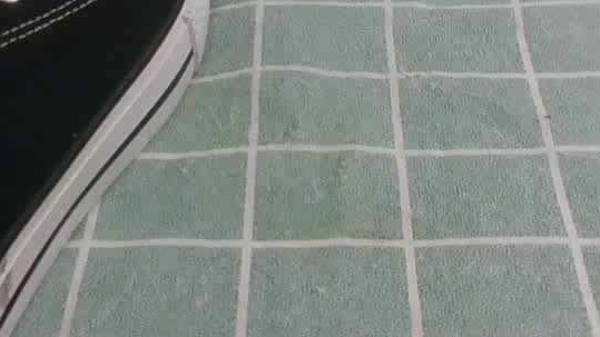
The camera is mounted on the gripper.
Quick sanity check: pixel x=80, y=330 more than 40cm out from the camera? Answer yes or no. -> no
Quick sanity check: pixel x=77, y=245 more than 20cm out from the camera? Answer yes or no. -> yes
Quick sanity check: pixel x=529, y=152 more than 70cm out from the camera? Answer yes or no. -> no
